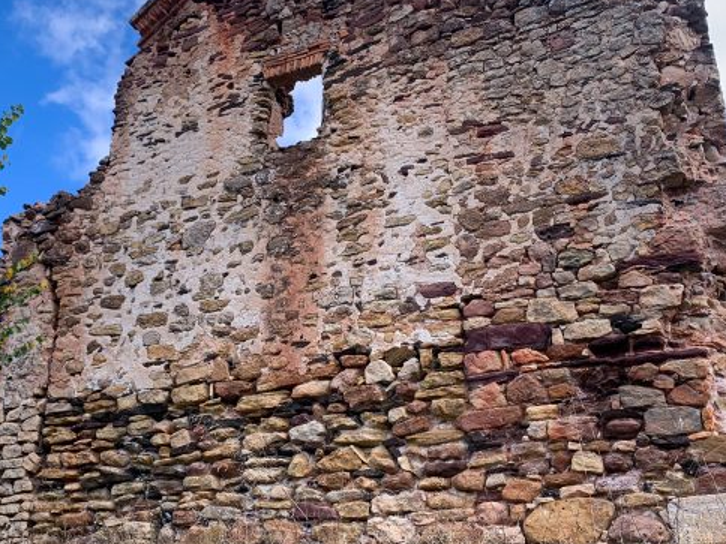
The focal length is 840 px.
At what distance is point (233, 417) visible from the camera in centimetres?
702

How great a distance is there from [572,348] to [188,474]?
3317 mm

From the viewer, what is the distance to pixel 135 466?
7.23 meters

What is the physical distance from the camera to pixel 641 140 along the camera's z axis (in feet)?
21.0

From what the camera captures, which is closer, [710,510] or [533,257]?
[710,510]

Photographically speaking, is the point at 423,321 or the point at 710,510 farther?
the point at 423,321

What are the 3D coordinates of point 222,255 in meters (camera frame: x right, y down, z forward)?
(-1.28, -0.15, 7.61)

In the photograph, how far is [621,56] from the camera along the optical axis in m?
6.71

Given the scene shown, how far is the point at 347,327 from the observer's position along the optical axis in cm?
686

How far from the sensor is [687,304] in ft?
19.5

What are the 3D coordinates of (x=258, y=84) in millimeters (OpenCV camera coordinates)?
(-1039, -1861, 8329)

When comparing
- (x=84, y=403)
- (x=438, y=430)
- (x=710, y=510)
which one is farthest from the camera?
(x=84, y=403)

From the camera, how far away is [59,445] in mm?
7567

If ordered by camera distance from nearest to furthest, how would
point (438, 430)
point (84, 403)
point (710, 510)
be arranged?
point (710, 510) < point (438, 430) < point (84, 403)

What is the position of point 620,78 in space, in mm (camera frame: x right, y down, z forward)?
(1964, -1483, 6652)

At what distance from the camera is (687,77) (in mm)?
6606

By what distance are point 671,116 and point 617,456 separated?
2573mm

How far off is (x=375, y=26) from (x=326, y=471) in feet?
13.5

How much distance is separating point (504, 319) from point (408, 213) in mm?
1268

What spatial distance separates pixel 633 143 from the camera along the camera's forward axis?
6424 mm

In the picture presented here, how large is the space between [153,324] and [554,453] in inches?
149

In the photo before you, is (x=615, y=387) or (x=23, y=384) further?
(x=23, y=384)

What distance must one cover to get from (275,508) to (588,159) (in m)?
3.63
